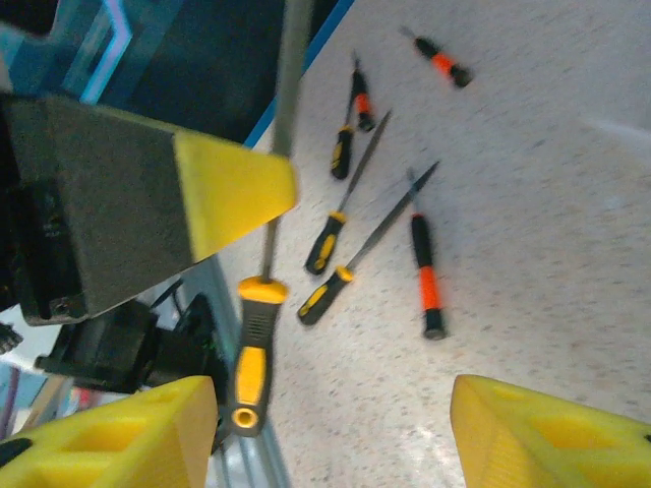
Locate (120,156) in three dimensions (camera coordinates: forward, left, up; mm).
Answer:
(98, 51, 23)

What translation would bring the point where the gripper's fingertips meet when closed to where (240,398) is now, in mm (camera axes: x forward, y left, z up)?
(47, 32, -18)

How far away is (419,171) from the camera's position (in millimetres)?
325

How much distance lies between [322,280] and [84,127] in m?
0.276

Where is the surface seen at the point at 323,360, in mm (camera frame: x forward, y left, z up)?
(321, 2, -91)

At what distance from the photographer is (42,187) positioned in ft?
0.333

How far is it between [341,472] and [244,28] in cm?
57.8

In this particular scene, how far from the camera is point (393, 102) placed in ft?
1.267

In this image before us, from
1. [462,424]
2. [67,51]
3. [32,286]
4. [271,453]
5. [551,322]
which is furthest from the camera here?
[67,51]

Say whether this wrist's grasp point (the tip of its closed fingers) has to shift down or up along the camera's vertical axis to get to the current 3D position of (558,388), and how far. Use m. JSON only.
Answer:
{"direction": "down", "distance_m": 0.036}

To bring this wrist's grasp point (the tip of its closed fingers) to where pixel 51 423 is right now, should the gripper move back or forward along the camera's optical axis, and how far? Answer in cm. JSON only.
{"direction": "back", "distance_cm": 2.4}

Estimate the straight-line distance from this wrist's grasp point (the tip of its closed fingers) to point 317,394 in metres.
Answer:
0.233

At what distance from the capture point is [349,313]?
321 millimetres

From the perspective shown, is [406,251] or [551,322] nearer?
[551,322]

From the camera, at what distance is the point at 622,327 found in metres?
0.188

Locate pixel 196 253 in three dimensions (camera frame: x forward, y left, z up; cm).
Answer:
(10.7, 3.5, -0.2)

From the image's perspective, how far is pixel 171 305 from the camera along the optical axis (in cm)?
58.1

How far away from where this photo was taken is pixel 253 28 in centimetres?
58.0

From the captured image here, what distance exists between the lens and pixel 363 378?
0.285m

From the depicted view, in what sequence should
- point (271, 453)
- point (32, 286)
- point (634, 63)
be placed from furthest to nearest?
point (271, 453) → point (634, 63) → point (32, 286)

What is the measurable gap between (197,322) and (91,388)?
0.493 feet

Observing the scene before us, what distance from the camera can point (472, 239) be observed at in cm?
26.5

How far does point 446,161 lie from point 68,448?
296 mm

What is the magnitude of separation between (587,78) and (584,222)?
0.328ft

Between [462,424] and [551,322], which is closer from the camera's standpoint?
[462,424]

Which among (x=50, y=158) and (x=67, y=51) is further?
(x=67, y=51)

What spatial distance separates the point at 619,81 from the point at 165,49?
0.541m
